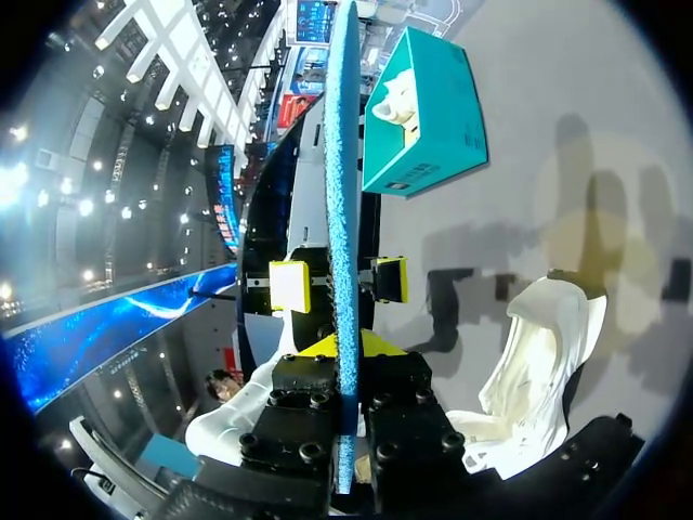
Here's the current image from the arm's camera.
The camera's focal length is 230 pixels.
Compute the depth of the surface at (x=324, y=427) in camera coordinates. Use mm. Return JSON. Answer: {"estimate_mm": 55}
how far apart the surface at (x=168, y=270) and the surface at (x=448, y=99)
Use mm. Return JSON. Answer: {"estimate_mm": 6071}
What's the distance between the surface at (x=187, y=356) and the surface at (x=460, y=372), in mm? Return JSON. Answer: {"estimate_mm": 6831}
